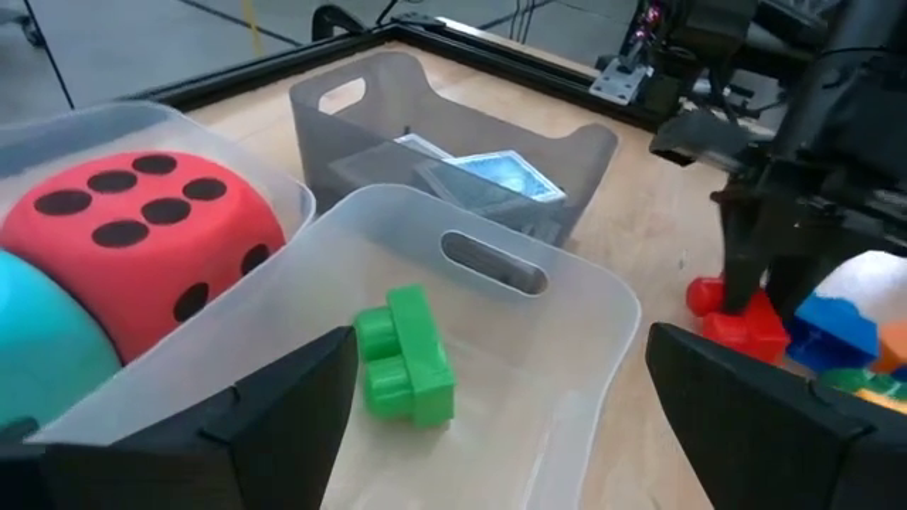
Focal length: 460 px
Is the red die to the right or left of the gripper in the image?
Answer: left
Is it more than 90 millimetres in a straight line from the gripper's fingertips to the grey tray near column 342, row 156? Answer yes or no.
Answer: yes
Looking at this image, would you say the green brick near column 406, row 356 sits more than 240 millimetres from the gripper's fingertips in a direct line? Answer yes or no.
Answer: no
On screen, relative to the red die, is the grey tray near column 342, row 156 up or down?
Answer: up
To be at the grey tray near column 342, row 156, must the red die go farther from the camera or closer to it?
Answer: farther
